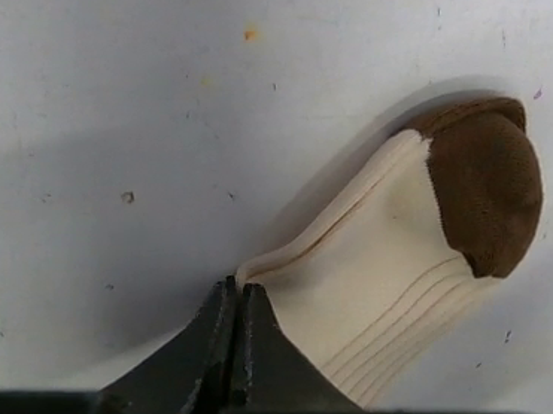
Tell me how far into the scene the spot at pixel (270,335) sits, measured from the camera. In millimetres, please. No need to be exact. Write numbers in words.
One hundred four millimetres.
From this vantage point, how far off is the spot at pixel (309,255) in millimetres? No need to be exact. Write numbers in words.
One hundred fifty-one millimetres.
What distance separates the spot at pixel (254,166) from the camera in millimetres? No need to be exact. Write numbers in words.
One hundred thirty-eight millimetres.
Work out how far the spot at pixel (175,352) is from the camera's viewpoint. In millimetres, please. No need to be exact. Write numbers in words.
Ninety-five millimetres.
